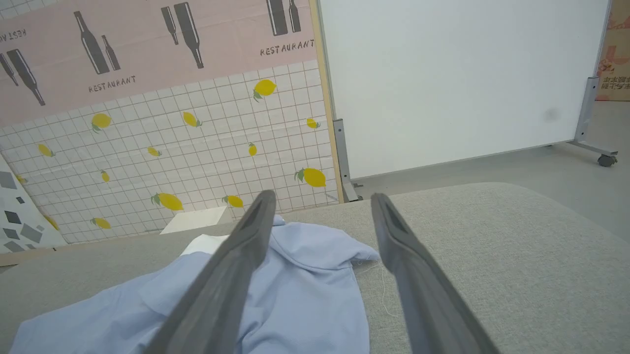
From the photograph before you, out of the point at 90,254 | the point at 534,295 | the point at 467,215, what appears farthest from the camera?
the point at 90,254

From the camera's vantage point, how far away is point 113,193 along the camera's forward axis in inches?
35.06

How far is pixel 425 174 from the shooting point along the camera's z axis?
1065 millimetres

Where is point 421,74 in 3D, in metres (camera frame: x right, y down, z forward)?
(0.408, -0.389, 0.914)

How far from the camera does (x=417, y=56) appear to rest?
88.8 centimetres

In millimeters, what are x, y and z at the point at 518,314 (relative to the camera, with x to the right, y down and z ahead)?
(187, 127, 214)

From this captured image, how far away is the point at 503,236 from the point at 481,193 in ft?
0.39

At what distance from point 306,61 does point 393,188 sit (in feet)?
1.92

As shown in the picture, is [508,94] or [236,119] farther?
[508,94]

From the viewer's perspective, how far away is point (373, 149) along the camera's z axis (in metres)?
1.03

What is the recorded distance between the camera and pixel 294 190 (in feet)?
2.95

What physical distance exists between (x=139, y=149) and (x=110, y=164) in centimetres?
13.5

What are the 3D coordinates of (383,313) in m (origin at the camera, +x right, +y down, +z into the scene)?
(0.068, 0.134, 0.235)

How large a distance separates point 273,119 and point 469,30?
0.78 meters

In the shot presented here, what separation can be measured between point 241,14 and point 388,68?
0.54 m

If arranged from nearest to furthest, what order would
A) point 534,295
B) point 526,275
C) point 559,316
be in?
point 559,316 < point 534,295 < point 526,275

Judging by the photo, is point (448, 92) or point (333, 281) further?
point (448, 92)

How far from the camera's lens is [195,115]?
2.557 ft

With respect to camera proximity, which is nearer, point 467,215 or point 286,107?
point 467,215

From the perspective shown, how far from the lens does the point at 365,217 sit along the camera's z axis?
38.3 centimetres

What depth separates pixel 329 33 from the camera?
0.85 meters

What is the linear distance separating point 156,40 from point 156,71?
3.44 inches

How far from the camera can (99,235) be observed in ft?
3.19
